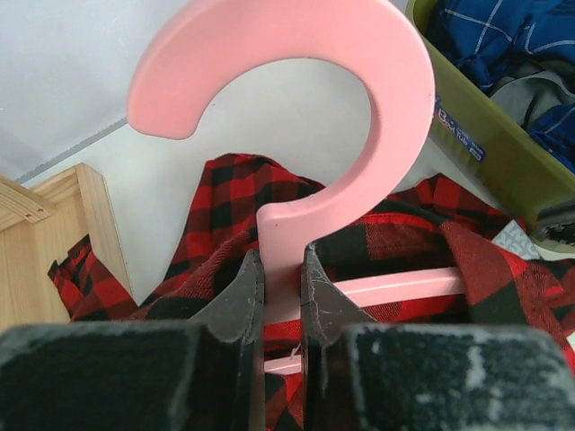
Query: pixel (117, 169) further than 500 mm from cam
Answer yes or no.
Result: yes
Query: How far is pixel (208, 199) from where the picture was taken?
Result: approx. 552 mm
Query: delta depth pixel (66, 106) vs pixel (500, 286)?
Result: approx. 462 mm
Query: Work out how far pixel (217, 85) is from the camera's viewpoint.
Result: approx. 86 mm
Query: Is the camera closer to pixel (140, 204) than to pixel (429, 195)? Answer yes or no.
Result: no
